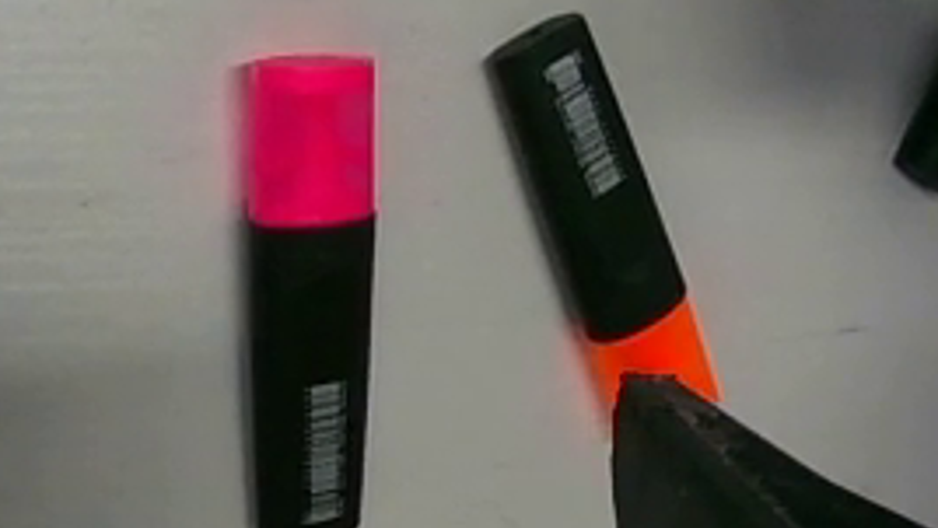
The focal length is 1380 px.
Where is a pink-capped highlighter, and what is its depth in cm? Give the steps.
Location: (313, 110)
Edge pixels: (250, 302), (369, 302)
Apparent span = 369 - 250 = 119 px
Actual span ≈ 2.5 cm
Depth = focal length * actual span / apparent span = 1380 * 2.5 / 119 = 29.0 cm
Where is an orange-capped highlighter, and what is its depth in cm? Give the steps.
Location: (554, 85)
Edge pixels: (548, 237), (651, 202)
Apparent span = sqrt((651 - 548)^2 + (237 - 202)^2) = 109 px
Actual span ≈ 2.5 cm
Depth = focal length * actual span / apparent span = 1380 * 2.5 / 109 = 31.7 cm
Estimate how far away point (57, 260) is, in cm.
27.0
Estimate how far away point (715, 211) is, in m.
0.342
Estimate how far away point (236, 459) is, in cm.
29.8
